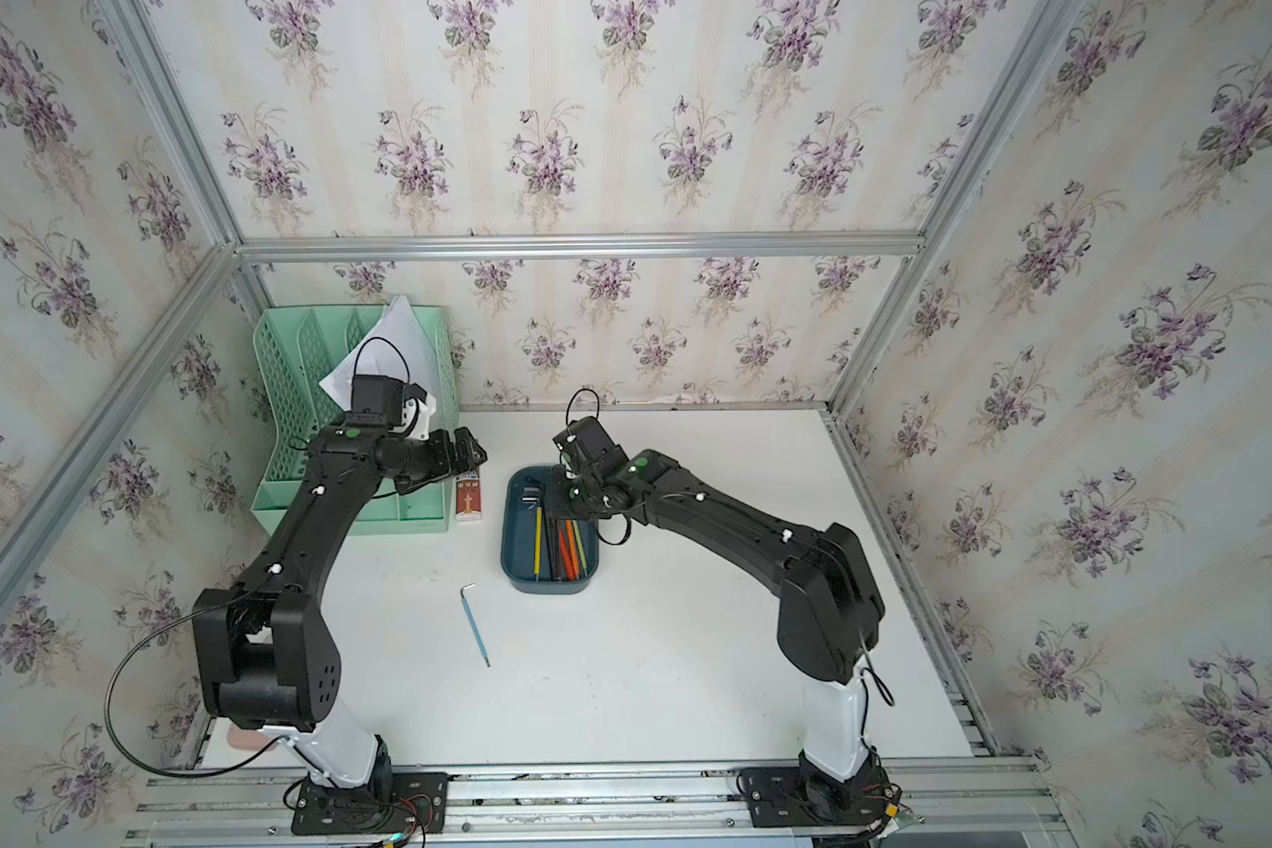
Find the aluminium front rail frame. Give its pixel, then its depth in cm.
(701, 807), 74.5 cm
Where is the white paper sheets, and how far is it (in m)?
(395, 346), 0.755 m
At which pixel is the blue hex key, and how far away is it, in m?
(469, 617), 0.924 m
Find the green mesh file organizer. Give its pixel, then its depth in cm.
(296, 346), 97.5 cm
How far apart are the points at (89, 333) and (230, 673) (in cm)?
51.5
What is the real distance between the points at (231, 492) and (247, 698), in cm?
63.1
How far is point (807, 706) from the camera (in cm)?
60.7
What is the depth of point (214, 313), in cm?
87.0
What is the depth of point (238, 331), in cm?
97.5
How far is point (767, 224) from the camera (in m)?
0.978
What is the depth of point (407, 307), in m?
1.018
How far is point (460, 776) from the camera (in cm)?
77.8
